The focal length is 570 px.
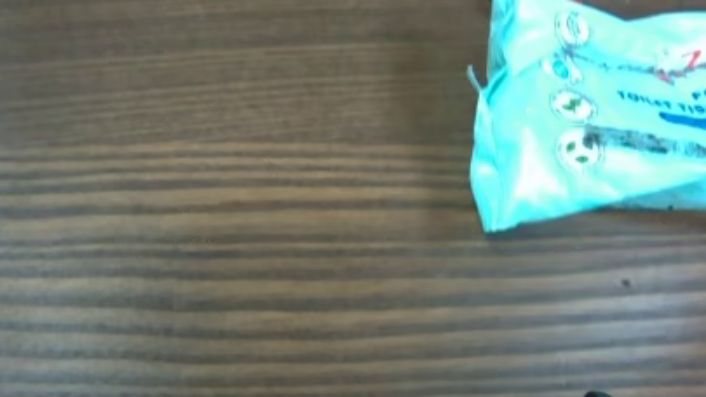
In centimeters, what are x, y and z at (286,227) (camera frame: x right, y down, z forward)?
(-2.1, 0.9, 17.8)

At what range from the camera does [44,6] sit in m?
0.183

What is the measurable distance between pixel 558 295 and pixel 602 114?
0.191 feet

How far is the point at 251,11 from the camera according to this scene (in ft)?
0.654

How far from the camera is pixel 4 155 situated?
0.538 feet

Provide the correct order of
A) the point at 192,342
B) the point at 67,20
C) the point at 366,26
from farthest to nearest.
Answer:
the point at 366,26
the point at 67,20
the point at 192,342

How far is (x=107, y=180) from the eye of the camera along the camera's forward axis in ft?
0.555

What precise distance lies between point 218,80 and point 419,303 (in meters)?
0.098

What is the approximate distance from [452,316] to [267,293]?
59 millimetres

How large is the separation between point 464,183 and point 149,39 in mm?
117

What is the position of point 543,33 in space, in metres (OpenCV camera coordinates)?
(0.058, -0.051, 0.187)

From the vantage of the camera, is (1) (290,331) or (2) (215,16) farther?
(2) (215,16)

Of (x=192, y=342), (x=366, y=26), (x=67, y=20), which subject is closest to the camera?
(x=192, y=342)

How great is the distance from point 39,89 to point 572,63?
16.9cm

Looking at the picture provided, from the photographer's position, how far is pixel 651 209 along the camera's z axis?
210mm

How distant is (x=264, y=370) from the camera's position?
6.42 inches

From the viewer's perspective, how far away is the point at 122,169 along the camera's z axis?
0.562 ft

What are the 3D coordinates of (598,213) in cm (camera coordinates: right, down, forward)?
(8.3, 0.5, 20.5)

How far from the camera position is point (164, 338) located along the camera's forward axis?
15.9 centimetres

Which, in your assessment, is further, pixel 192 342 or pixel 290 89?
pixel 290 89

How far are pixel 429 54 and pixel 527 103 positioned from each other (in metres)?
0.044

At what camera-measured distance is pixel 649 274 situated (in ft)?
0.661
